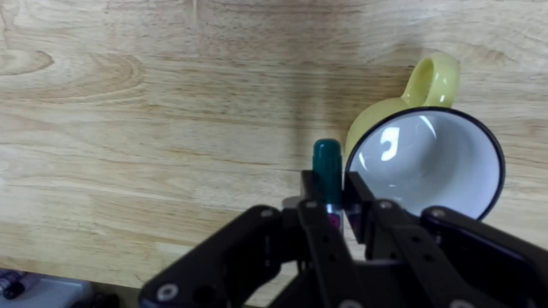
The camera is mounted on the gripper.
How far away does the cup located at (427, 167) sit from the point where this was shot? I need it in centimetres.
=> about 27.5 cm
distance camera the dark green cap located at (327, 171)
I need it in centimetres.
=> about 16.8 cm
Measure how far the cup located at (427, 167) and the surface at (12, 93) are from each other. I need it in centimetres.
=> about 41.6 cm
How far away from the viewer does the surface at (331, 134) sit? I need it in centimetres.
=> about 28.9 cm
